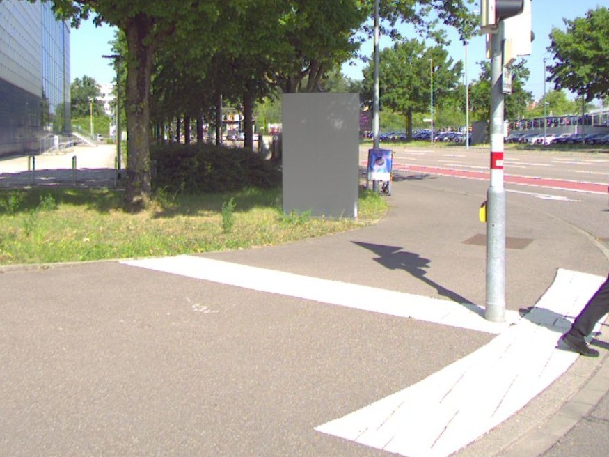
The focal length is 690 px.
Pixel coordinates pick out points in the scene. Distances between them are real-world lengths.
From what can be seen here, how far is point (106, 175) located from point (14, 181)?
5.06 m

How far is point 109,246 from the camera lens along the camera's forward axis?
852 cm

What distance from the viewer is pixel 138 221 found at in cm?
1206

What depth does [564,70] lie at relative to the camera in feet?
177

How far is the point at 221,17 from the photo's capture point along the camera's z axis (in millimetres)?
14715

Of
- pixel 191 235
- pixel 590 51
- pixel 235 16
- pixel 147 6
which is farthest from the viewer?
pixel 590 51

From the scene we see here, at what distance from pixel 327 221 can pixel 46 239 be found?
194 inches

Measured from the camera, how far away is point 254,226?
11.2 metres

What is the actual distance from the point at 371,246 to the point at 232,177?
9.64m

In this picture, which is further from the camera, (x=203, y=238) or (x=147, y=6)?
(x=147, y=6)

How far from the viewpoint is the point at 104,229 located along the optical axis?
10.2 meters

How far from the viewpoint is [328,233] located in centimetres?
1103

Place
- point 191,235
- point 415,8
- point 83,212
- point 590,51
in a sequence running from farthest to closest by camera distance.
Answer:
1. point 590,51
2. point 415,8
3. point 83,212
4. point 191,235

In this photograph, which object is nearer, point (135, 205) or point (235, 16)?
point (235, 16)

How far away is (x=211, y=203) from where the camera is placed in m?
15.1

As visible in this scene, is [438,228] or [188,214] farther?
[188,214]

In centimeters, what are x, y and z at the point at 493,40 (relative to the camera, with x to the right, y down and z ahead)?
(169, -163, 637)

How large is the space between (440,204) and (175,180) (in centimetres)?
688

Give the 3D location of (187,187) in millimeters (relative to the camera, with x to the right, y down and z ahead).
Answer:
(-3200, -1061, 18546)

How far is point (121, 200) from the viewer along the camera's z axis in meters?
14.1

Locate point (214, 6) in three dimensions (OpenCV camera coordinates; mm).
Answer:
(-1618, -3827, 12023)

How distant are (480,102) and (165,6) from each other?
216ft

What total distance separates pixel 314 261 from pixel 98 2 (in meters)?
7.18
